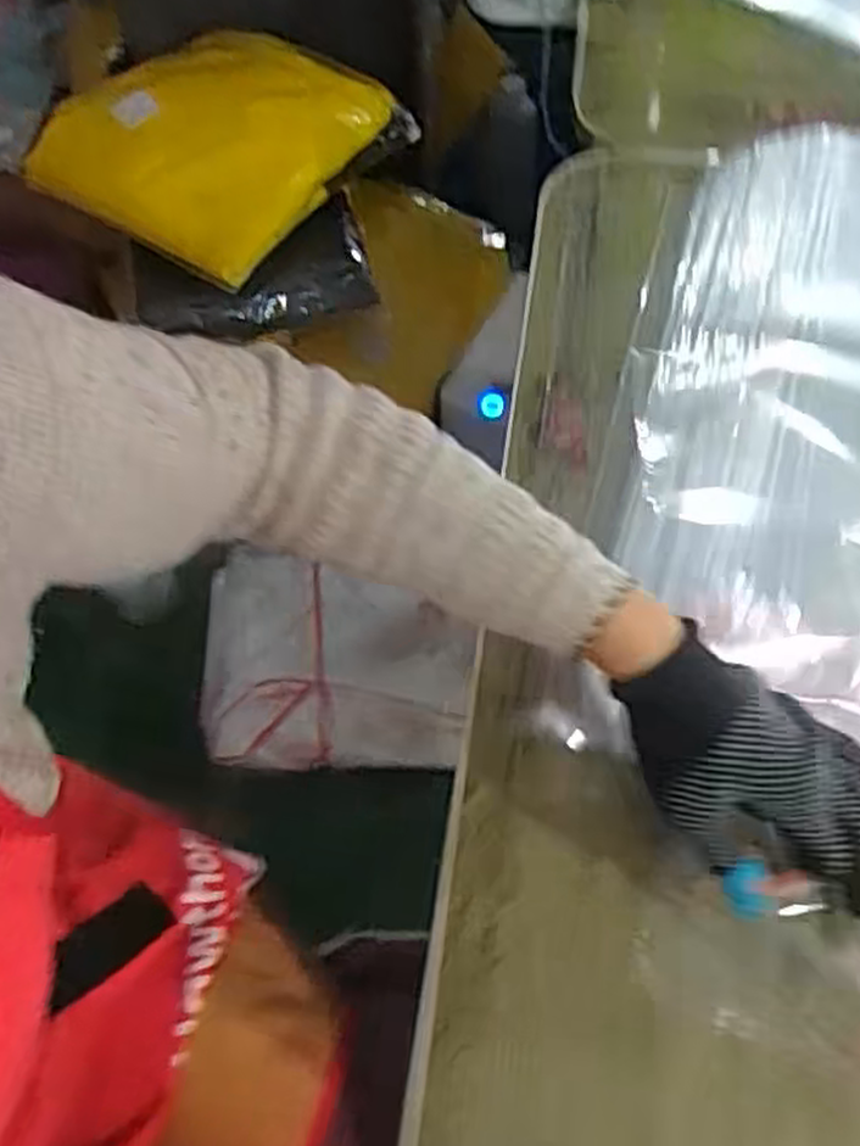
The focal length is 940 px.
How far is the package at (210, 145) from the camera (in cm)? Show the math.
Edges: (70, 94), (304, 220)
True size ≈ 24.5 cm
Size in pixels = √((304 − 70)² + (220 − 94)²) = 266 px
Depth = focal length × true size / size in pixels = 940 × 24.5 / 266 = 86.6 cm
